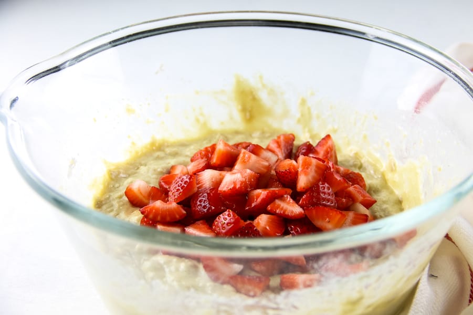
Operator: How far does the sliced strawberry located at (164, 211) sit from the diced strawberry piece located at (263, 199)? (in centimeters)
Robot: 4.8 centimeters
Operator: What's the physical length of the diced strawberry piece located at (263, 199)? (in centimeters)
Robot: It's 2.3 centimeters long.
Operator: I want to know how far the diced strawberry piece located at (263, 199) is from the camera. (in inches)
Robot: The diced strawberry piece located at (263, 199) sits about 16.1 inches away.
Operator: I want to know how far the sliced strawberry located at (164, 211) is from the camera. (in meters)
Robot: 0.408 meters or so.
